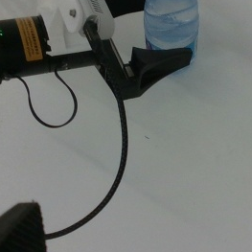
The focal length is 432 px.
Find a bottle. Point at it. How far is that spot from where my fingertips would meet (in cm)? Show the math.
Where the fingertips would meet: at (185, 242), depth ≈ 11.9 cm
Bottle: at (172, 9), depth ≈ 47.1 cm
Forward = object depth − fingertip depth = 47.1 − 11.9 = 35.2 cm
Right of the fingertips ≈ 0.7 cm
Down from the fingertips ≈ -15.9 cm
Total distance = √(forward² + right² + down²) = √(35.2² + 0.7² + (-15.9)²) = 38.6 cm
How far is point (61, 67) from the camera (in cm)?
41.7
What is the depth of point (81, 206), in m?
0.488
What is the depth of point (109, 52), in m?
0.414
